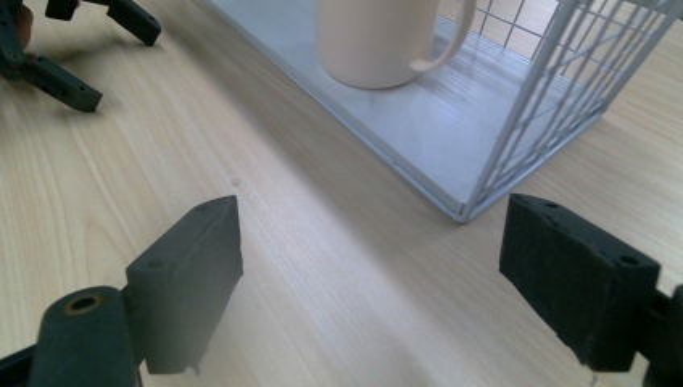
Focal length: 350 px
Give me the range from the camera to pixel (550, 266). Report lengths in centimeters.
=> About 8.1 cm.
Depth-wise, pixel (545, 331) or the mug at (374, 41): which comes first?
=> Pixel (545, 331).
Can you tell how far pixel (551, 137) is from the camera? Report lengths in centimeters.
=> About 21.2 cm.
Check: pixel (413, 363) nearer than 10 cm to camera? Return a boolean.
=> False
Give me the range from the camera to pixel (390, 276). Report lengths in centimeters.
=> About 17.5 cm.
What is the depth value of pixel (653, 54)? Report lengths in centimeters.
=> About 30.9 cm.
